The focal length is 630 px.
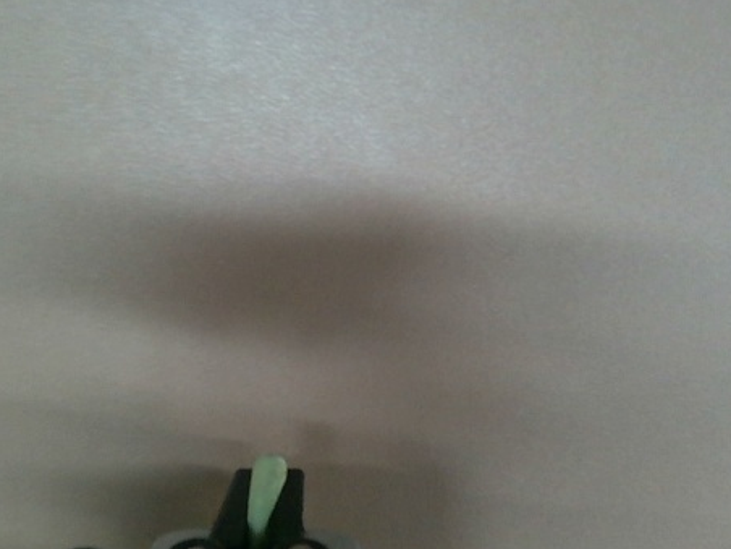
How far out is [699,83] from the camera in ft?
0.52

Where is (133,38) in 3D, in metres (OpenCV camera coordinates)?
(-0.056, -0.057, 0.146)

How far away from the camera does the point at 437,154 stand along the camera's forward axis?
0.16m

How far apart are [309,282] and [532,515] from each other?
88mm

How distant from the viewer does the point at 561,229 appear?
6.34 inches

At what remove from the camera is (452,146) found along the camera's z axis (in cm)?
15.6

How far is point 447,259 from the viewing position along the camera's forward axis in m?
0.16

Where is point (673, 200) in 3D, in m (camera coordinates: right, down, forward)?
(0.076, -0.018, 0.162)

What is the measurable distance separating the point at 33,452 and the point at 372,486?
0.302ft

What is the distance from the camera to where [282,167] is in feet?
0.50

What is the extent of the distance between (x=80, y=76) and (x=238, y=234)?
0.05 m

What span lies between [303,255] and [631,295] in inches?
3.31

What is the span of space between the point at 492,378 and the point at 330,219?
0.06 metres

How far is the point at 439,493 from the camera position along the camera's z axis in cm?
17.0

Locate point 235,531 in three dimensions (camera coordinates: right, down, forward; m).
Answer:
(-0.027, 0.053, 0.127)

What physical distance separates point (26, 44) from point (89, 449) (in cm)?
10.4

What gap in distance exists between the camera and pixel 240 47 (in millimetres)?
148

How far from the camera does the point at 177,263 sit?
0.15 m
